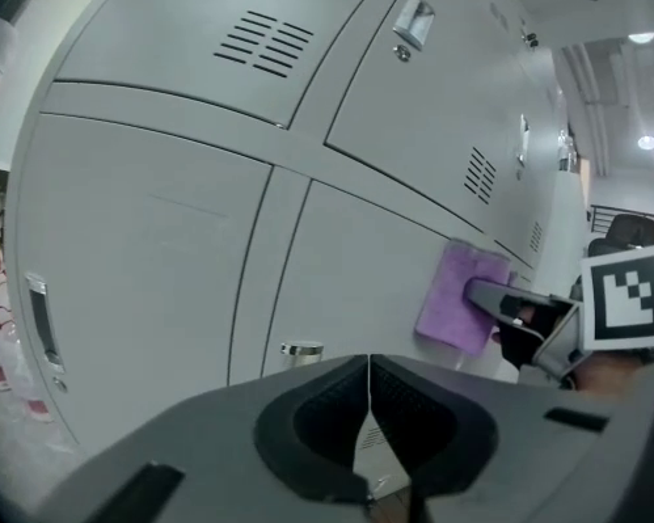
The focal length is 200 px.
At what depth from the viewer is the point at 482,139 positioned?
0.638 feet

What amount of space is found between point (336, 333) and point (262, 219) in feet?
0.42

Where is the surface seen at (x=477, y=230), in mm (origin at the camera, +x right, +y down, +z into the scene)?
(209, -44, 225)

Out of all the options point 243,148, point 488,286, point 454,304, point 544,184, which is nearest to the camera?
point 243,148

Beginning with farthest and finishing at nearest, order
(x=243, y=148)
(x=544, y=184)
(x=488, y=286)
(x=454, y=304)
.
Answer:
(x=544, y=184), (x=454, y=304), (x=488, y=286), (x=243, y=148)

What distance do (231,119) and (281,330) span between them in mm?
178

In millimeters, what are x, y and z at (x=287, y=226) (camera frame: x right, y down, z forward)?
(-32, -28, 159)

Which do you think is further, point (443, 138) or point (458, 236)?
point (458, 236)

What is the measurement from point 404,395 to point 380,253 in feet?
0.45

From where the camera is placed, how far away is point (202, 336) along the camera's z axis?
159 mm

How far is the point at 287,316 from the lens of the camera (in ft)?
0.58

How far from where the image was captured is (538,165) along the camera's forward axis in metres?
0.26

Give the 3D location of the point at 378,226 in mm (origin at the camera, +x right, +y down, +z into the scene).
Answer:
(48, -34, 180)

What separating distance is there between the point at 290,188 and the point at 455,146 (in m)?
0.20

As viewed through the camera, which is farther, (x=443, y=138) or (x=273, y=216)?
(x=443, y=138)

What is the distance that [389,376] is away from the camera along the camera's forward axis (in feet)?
0.27

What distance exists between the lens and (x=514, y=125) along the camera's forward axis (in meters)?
0.21

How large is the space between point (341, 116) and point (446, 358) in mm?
364

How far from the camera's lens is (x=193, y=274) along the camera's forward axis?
0.15 m

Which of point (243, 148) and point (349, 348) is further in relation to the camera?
point (349, 348)

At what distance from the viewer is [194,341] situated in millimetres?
158

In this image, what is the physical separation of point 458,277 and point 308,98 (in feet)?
0.78

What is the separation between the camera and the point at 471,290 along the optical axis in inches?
7.07
